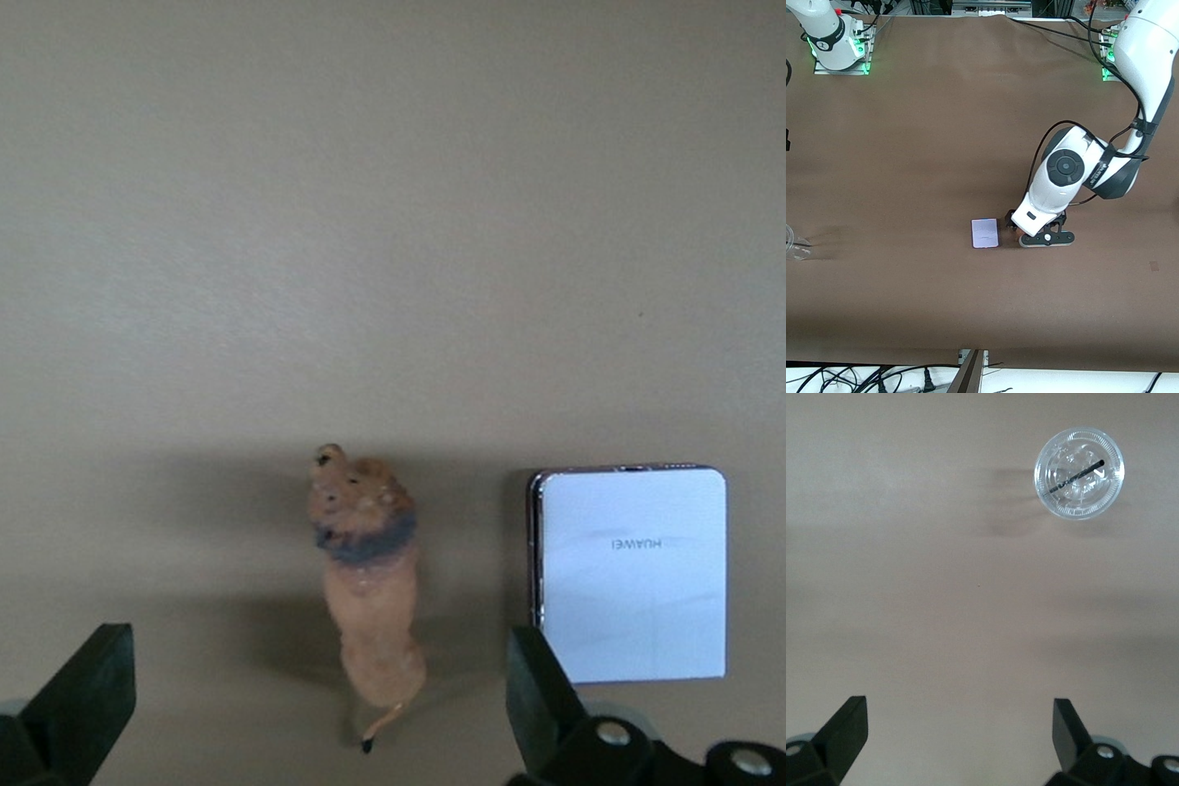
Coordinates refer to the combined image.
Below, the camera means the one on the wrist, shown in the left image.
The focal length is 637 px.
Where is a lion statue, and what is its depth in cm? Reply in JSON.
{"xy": [365, 580], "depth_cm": 19.7}
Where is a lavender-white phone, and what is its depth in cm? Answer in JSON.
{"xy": [634, 574], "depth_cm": 25.3}
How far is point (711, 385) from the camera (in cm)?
26.3
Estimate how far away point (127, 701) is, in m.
0.146
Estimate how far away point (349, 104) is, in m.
0.248
